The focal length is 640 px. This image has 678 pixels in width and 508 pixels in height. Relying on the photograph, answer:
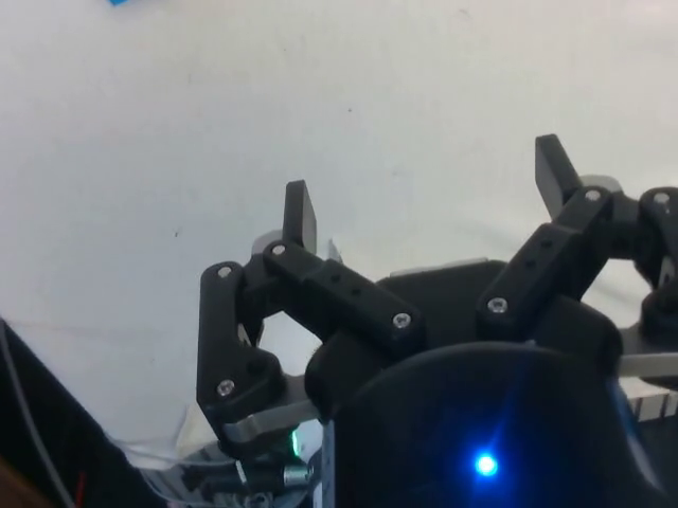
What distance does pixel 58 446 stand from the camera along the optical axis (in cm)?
118.5

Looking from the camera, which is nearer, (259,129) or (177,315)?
(259,129)

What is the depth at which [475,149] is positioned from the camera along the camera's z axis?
0.614m

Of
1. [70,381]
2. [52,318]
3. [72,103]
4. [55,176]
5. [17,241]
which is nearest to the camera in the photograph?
[72,103]

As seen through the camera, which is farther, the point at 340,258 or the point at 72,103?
the point at 340,258

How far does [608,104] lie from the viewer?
23.33 inches

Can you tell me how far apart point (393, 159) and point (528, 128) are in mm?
127

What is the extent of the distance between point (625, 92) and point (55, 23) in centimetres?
48.3

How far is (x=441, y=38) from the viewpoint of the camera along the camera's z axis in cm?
53.4

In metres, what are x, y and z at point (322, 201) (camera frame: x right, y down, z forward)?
(-0.018, -0.064, 0.641)

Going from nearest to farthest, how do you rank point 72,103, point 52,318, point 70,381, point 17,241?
point 72,103
point 17,241
point 52,318
point 70,381

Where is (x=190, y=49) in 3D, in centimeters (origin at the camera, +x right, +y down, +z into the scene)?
(-12.1, -17.4, 52.1)

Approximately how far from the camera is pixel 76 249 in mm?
656

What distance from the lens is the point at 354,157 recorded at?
0.607 m

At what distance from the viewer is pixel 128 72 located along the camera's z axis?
530 mm

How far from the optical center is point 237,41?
521 millimetres

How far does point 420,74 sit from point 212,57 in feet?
0.573

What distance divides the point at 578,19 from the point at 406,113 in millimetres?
158

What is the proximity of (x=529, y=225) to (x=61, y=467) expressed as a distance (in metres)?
0.950

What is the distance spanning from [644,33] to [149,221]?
47.9 centimetres

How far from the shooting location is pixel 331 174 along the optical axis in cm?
61.8

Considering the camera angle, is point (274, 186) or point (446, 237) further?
point (446, 237)

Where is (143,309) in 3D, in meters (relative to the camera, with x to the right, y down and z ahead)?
(-0.222, 0.050, 0.727)
